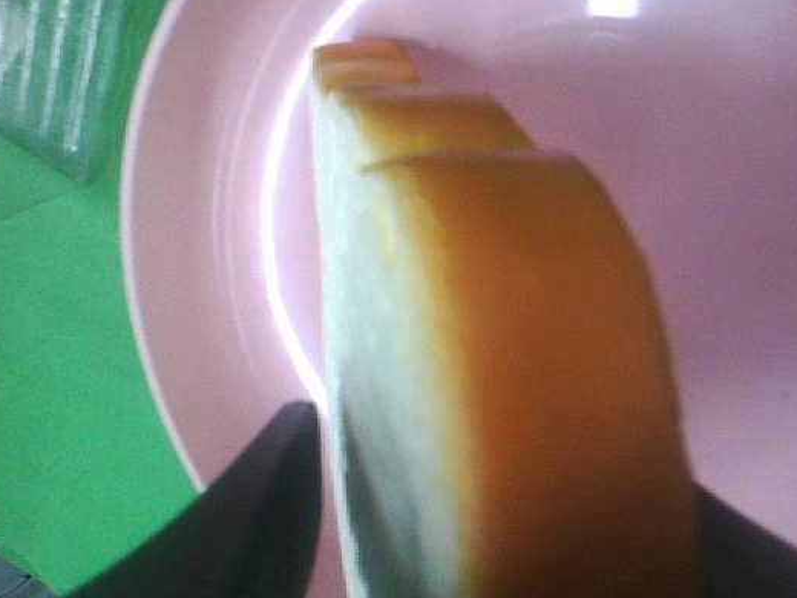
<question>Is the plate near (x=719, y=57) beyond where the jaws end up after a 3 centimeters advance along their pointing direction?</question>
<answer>Yes</answer>
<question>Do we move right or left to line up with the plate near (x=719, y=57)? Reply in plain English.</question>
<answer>The plate near (x=719, y=57) lies to the gripper's right.</answer>
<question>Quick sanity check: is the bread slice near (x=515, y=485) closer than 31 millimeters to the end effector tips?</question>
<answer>No</answer>
